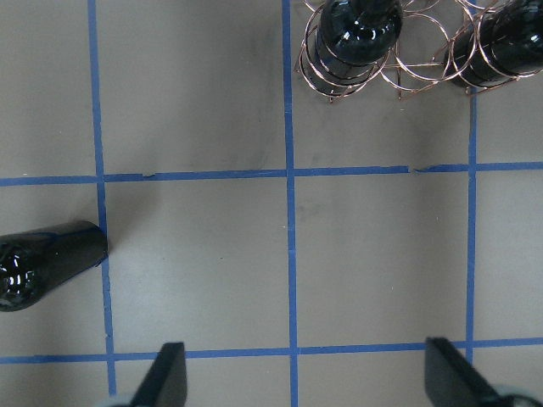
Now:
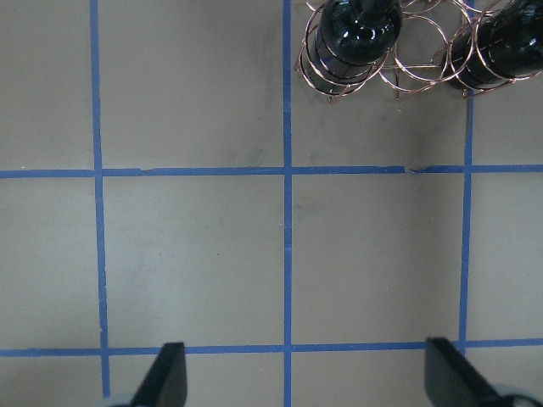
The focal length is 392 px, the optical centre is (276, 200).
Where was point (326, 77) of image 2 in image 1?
[326, 78]
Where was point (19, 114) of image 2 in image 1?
[19, 122]
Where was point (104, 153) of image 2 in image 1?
[106, 159]
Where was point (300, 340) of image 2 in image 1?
[306, 342]
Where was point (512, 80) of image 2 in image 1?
[515, 78]
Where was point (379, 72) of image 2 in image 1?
[381, 72]
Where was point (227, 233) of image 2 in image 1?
[231, 237]
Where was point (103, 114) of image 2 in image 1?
[104, 119]
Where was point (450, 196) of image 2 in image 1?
[455, 195]
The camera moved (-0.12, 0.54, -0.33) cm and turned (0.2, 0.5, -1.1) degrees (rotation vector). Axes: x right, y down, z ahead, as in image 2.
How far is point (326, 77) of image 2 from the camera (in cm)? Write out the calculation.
Same point in image 1: (326, 78)
Lens distortion: small
Without the rotation = (326, 78) rotated by (-0.2, -0.5, 1.1) degrees = (325, 81)
Parallax in y = 81 − 77 = 4 px, too small to triangulate
Depth by eye ≈ 41.3 cm
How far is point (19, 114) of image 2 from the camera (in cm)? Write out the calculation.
Same point in image 1: (19, 122)
Lens distortion: small
Without the rotation = (19, 122) rotated by (-0.2, -0.5, 1.1) degrees = (16, 118)
Parallax in y = 118 − 114 = 4 px, too small to triangulate
Depth by eye ≈ 50.0 cm
